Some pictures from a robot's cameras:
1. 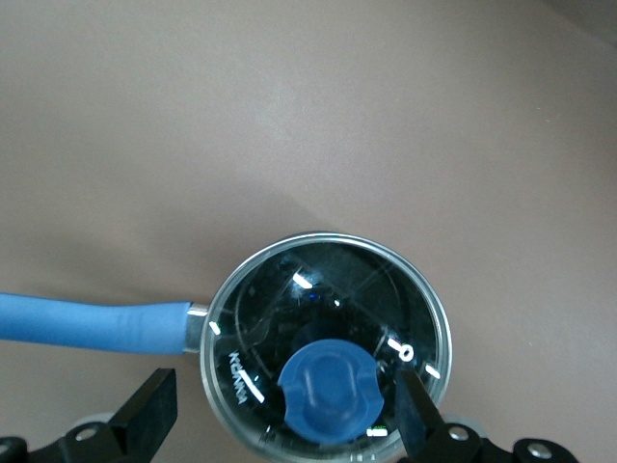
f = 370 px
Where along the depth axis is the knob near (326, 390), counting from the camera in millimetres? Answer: about 210 millimeters
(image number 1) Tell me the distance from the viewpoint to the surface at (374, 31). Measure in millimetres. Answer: about 314 millimeters
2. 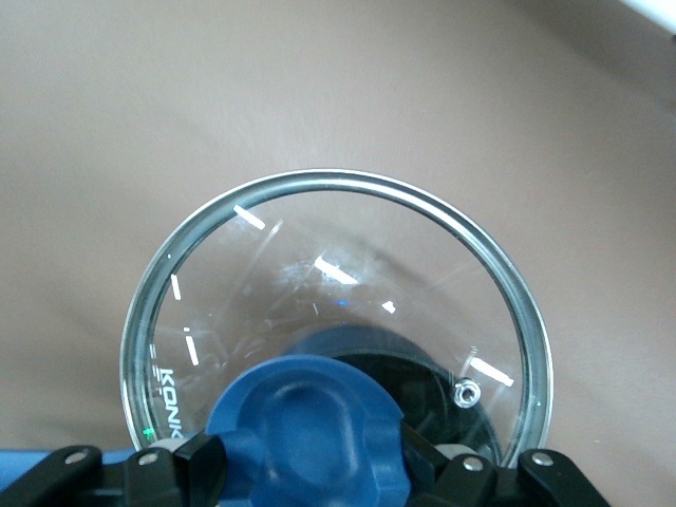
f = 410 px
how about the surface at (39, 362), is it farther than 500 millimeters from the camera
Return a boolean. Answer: false
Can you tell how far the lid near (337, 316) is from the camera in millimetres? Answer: about 252 millimeters
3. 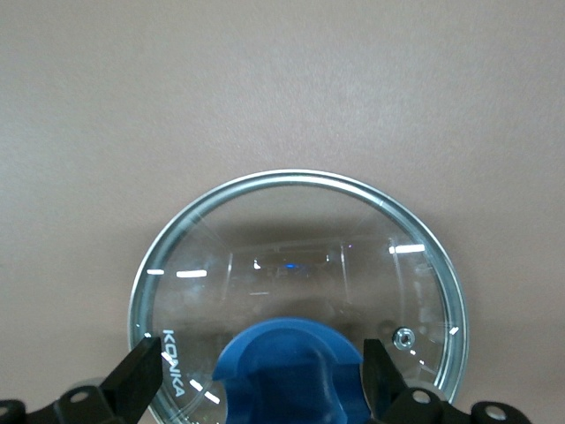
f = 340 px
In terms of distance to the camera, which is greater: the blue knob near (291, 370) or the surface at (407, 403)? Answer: the blue knob near (291, 370)
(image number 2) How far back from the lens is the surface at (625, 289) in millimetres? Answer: about 322 millimeters
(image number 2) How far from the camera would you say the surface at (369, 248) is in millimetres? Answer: about 283 millimeters
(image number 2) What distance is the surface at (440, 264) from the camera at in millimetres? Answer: about 292 millimeters
